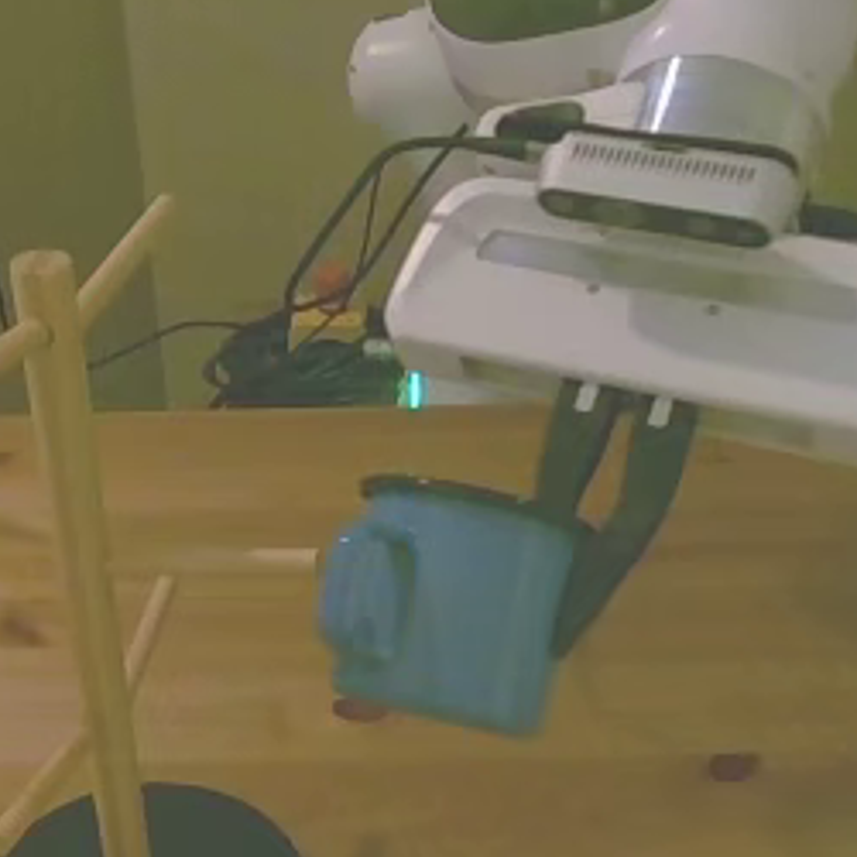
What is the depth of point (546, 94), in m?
0.572
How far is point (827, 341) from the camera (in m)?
0.479
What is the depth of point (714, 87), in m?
0.502
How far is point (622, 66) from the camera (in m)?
0.540
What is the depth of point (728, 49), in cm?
50.7
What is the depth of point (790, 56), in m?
0.511
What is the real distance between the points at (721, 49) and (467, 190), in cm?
10.6
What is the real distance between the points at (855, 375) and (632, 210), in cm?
10.2
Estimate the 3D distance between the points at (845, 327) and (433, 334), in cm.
14.8
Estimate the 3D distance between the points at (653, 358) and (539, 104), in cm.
14.5
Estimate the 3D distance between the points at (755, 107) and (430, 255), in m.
0.130
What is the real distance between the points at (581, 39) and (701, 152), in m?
0.083
